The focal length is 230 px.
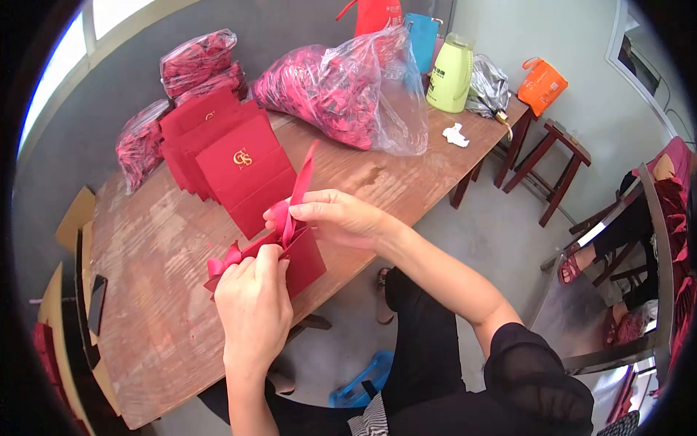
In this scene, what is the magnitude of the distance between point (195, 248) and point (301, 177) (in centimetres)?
30.1

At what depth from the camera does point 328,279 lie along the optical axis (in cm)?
34.4

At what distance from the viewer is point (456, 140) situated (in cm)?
52.0

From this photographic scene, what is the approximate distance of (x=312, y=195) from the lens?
264 millimetres

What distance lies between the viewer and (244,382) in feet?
0.516

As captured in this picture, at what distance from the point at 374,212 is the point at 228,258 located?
0.168 meters

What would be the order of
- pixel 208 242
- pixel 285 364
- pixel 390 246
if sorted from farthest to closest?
pixel 285 364
pixel 208 242
pixel 390 246

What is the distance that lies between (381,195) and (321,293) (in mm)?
214

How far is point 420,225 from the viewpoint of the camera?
113.5cm

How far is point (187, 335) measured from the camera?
0.278 m

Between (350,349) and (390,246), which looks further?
(350,349)

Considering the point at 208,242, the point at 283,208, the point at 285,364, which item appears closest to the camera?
the point at 283,208

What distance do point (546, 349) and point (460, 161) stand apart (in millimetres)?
452

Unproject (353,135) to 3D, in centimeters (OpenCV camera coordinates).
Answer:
(1.1, -17.9, 47.2)

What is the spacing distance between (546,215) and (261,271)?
4.851ft

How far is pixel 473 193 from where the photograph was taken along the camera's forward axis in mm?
1081

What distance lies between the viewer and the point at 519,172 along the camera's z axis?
3.284ft

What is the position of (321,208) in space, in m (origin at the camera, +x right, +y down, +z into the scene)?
(-0.028, -0.010, 0.235)

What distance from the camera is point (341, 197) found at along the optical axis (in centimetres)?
25.8

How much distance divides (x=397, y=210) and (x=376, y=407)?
0.364 metres

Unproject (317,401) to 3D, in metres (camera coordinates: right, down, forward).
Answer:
(-0.126, 0.668, 0.622)

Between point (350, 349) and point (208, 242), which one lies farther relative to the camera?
point (350, 349)
